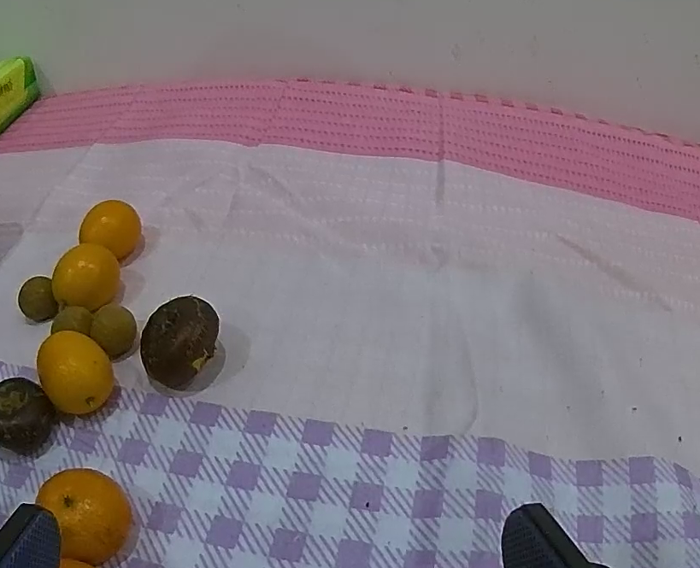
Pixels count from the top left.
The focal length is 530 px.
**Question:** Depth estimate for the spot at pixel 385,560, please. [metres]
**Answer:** 0.178 m

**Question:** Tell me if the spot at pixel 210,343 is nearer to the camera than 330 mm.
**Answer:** yep

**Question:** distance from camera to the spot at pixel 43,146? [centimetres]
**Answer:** 43.3 cm

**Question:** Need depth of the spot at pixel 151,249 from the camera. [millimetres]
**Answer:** 310 mm

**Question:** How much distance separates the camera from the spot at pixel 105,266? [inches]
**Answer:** 10.2 in

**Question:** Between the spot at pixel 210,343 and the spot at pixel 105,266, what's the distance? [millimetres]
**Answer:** 84 mm

